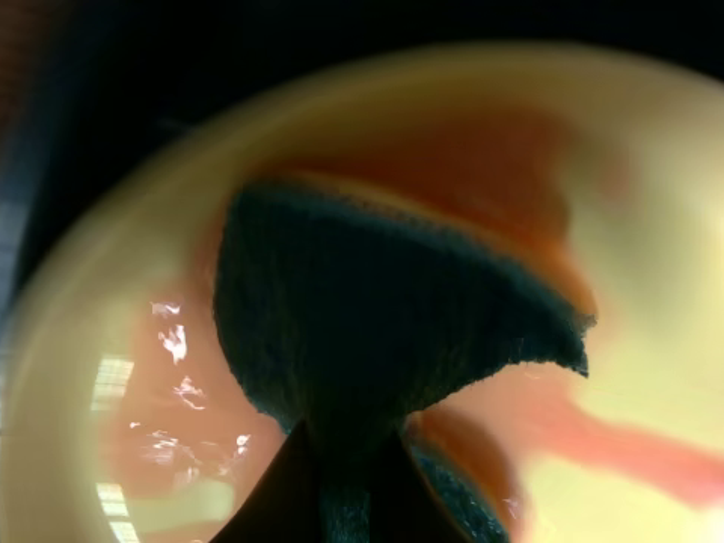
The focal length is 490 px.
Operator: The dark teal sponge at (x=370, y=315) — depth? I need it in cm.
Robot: 8.2
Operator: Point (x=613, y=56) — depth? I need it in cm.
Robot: 8.6
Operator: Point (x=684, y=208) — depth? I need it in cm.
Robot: 9.7
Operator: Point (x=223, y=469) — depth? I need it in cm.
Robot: 11.1
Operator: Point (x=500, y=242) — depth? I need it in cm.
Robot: 9.6
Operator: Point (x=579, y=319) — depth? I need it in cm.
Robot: 10.5
